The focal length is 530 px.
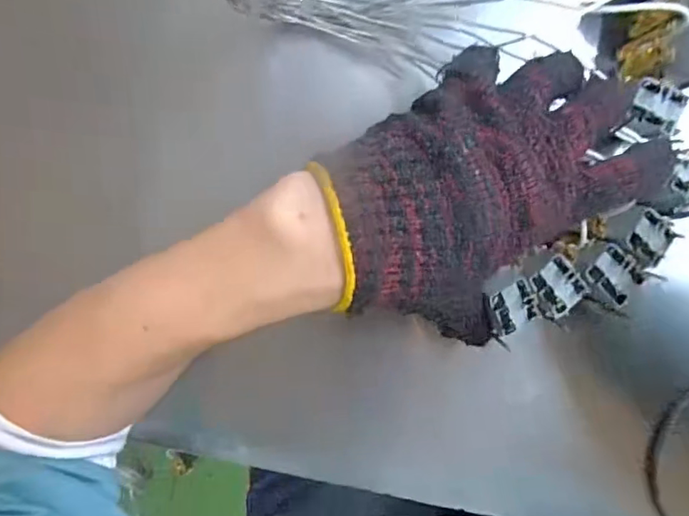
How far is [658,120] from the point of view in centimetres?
28.3

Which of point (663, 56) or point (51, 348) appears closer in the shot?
point (51, 348)

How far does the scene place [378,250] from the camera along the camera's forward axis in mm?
205

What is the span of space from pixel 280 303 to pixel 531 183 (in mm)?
117

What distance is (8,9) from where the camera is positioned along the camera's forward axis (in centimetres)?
79.5

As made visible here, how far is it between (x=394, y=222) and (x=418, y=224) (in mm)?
11

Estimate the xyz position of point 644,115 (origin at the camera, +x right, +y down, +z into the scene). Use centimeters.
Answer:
(15.8, -7.6, 28.6)

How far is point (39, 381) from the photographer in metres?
0.24

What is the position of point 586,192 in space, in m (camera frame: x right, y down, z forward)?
(0.107, -0.030, 0.241)

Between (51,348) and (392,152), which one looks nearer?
(392,152)

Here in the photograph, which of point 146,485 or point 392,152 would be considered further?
point 146,485

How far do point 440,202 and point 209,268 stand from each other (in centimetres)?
9.9

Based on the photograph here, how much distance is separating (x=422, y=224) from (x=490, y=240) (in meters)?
0.04

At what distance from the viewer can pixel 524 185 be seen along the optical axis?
8.99 inches

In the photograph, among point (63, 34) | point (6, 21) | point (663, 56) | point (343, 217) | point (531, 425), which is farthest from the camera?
point (63, 34)

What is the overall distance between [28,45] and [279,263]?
85.1 cm

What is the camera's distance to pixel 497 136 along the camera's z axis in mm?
233

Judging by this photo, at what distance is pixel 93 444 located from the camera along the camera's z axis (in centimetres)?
26.3

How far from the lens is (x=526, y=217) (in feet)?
0.76

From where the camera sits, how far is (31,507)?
233mm

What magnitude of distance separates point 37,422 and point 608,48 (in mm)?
379

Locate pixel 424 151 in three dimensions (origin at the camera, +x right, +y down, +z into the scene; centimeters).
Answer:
(3.3, -4.4, 22.2)

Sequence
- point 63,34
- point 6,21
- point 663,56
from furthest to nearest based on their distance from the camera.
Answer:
point 63,34 > point 6,21 > point 663,56
